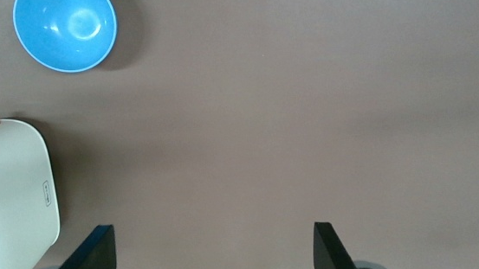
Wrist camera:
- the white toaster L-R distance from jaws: 11.6 inches to the left.
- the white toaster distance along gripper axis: 10.5 inches.
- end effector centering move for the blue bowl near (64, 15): 9.5 inches to the left, 6.4 inches up.
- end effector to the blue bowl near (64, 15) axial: 13.2 inches.
